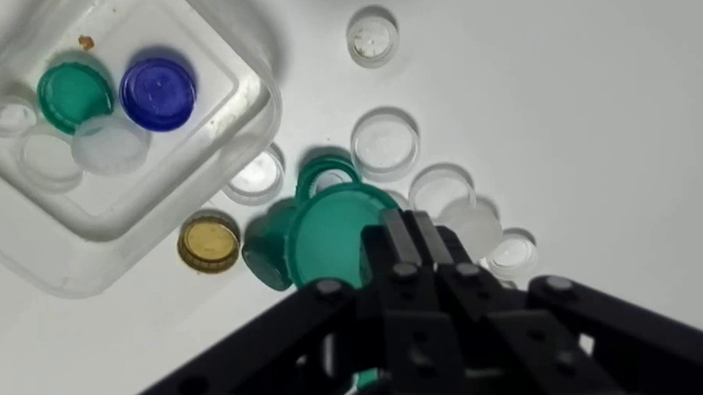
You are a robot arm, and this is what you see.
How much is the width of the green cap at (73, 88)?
I'd estimate 4.0 centimeters.
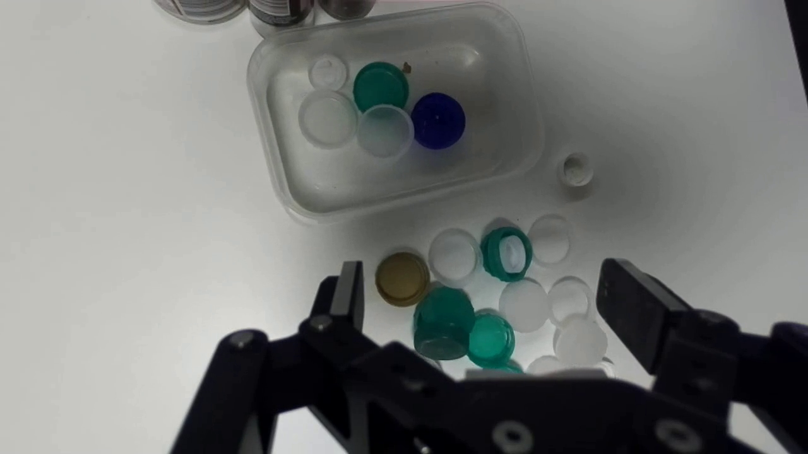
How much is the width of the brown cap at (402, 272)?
I'd estimate 4.0 centimeters.
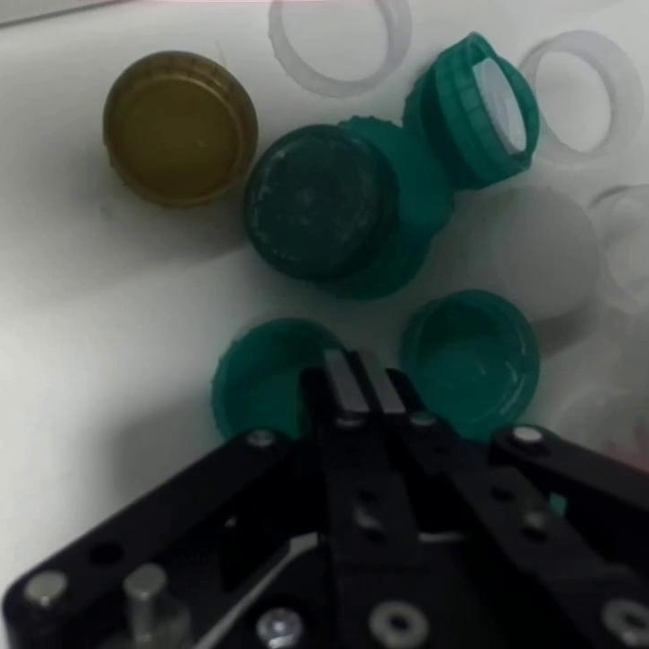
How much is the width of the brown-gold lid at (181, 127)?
I'd estimate 4.1 centimeters.
